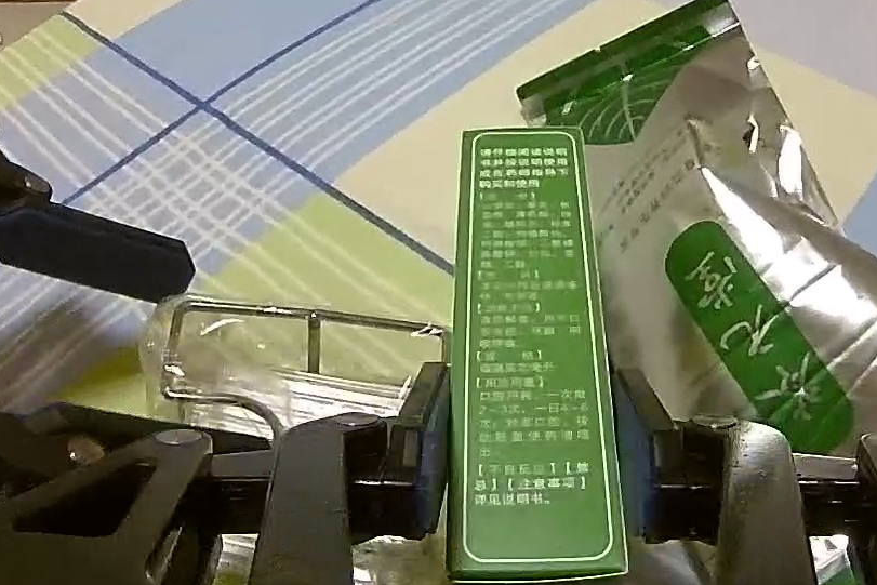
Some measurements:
Operator: Does a 6.2 centimeters opening suffice to grasp the green box at <535, 502> across its width? Yes or no?
Robot: yes
